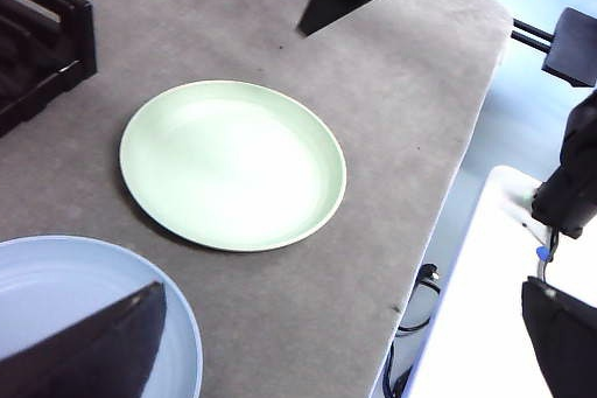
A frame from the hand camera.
**If we only count the gripper's forward direction, how far is the plate at pixel <227, 160> from the fingertips? Reply in plain English.**
The approach depth from the fingertips to the plate at pixel <227, 160> is about 36.6 cm.

**left or right of the jaws: the plate at pixel <227, 160>
Reply in plain English.**
From the hand's current position, the plate at pixel <227, 160> is to the left.

